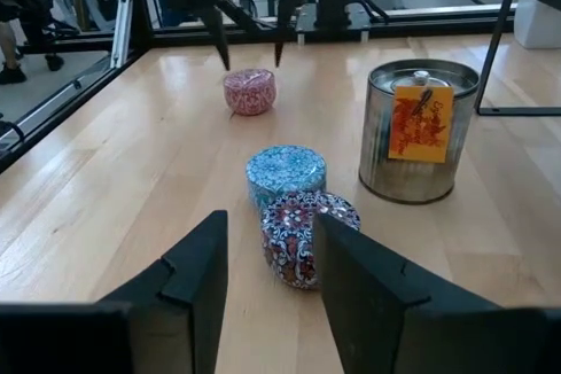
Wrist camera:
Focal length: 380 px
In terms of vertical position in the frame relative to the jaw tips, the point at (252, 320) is further down.
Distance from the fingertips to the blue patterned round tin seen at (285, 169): 0.177 metres.
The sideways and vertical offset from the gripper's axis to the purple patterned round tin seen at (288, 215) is 0.019 metres right and 0.056 metres down.
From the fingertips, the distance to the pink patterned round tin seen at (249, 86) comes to 0.333 metres.
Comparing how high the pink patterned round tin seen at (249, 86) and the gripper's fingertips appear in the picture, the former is higher.
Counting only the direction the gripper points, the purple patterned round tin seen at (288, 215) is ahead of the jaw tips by 0.116 metres.
